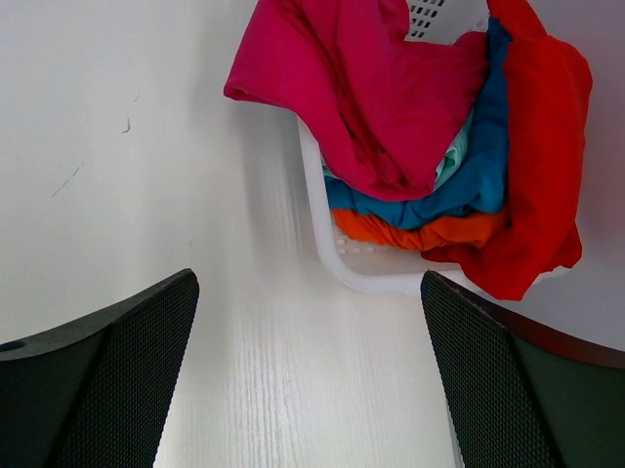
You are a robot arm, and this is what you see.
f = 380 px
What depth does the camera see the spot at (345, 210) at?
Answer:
36.5 centimeters.
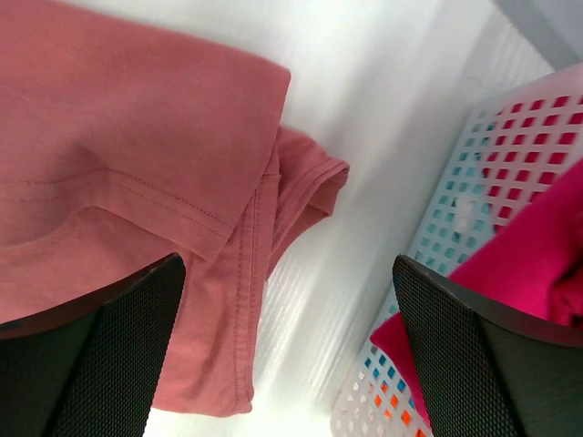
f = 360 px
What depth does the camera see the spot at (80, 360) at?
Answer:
7.7 centimeters.
